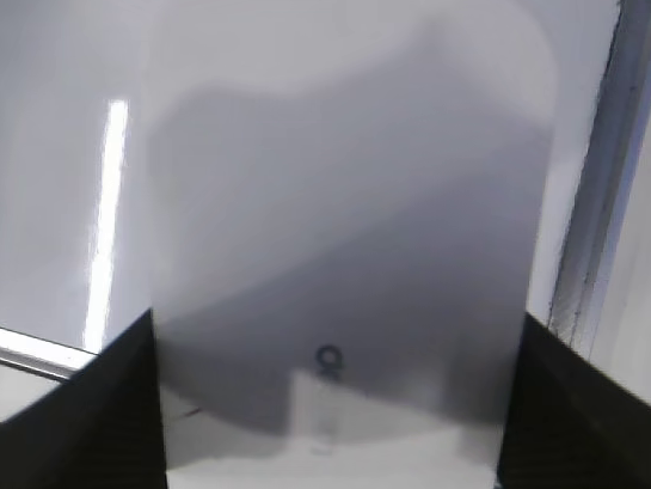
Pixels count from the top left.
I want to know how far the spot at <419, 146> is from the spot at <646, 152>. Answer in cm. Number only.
18.6
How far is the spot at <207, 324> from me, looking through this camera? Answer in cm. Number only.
9.7
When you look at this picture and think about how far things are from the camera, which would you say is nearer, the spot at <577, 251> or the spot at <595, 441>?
spot at <595, 441>
